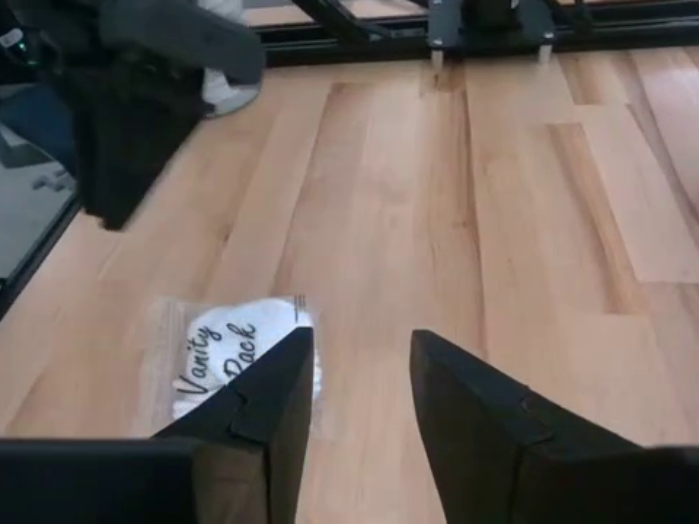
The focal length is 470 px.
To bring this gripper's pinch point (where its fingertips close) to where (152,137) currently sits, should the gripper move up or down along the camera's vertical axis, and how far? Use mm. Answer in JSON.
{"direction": "up", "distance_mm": 77}

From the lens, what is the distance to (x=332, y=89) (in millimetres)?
494

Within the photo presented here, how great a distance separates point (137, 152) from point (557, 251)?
0.861ft

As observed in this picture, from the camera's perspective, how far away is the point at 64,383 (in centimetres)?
28.5

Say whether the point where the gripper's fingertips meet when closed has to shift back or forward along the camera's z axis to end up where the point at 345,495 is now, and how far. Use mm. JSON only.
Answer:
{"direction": "forward", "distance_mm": 119}

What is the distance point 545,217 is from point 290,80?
1.044ft

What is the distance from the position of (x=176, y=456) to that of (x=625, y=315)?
0.305m

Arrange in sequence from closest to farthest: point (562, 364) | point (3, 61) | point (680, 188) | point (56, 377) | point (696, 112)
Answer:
point (562, 364) < point (56, 377) < point (680, 188) < point (696, 112) < point (3, 61)

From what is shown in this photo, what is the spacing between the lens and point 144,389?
0.277m

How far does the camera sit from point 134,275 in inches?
13.44

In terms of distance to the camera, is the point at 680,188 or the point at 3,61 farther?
the point at 3,61

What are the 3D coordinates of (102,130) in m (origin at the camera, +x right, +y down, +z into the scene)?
(-0.108, -0.058, 0.200)

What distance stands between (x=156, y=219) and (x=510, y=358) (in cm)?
28.9

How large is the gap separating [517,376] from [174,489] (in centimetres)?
25.6

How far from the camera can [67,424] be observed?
0.872ft

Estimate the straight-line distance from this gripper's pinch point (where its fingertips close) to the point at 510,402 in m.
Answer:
0.043

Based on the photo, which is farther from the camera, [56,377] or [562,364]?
[56,377]

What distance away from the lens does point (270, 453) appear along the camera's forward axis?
2.36 inches

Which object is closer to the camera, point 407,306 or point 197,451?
point 197,451

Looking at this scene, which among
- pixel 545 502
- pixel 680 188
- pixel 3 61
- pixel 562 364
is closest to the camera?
pixel 545 502

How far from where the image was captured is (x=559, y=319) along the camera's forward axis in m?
0.285

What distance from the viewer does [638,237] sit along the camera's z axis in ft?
1.055

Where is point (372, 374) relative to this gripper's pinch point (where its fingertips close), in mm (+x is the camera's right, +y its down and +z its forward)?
(7, 45, 161)

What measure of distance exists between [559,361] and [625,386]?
3.3 cm

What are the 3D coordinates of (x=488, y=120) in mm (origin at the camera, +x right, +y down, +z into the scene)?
(124, -127, 429)

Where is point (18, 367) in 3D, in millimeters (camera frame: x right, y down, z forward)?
(-217, 69, 296)

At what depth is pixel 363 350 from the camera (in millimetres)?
282
